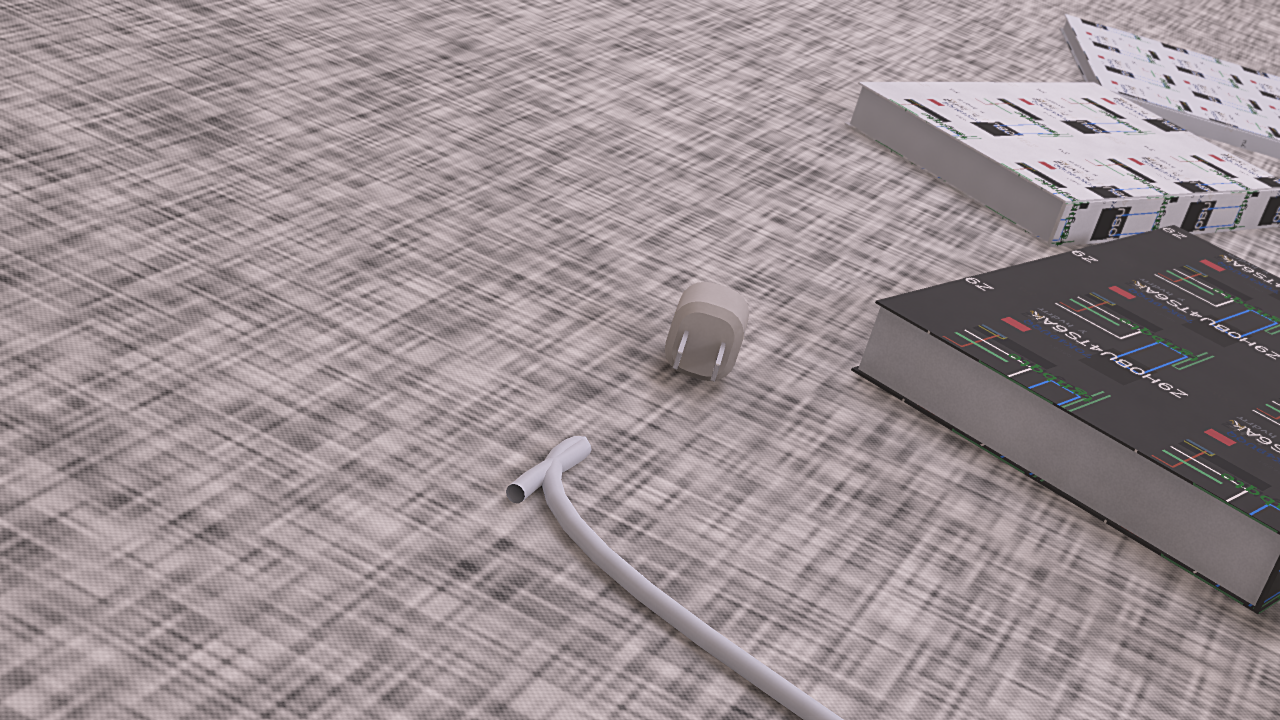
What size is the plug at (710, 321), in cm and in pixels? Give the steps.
Actual size: about 3.2 cm
Opposite edges: (692, 376), (722, 286)
Apparent size = sqrt((722 - 692)^2 + (376 - 286)^2) = 95 px
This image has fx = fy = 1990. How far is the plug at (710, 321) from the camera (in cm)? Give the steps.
Distance = focal length * actual size / apparent size = 1990 * 3.2 / 95 = 67.0 cm
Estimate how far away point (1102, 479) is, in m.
0.649
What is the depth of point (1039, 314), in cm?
72.4
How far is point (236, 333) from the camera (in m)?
0.601
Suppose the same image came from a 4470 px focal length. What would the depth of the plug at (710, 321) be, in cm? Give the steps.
Distance = focal length * actual size / apparent size = 4470 * 3.2 / 95 = 150.6 cm
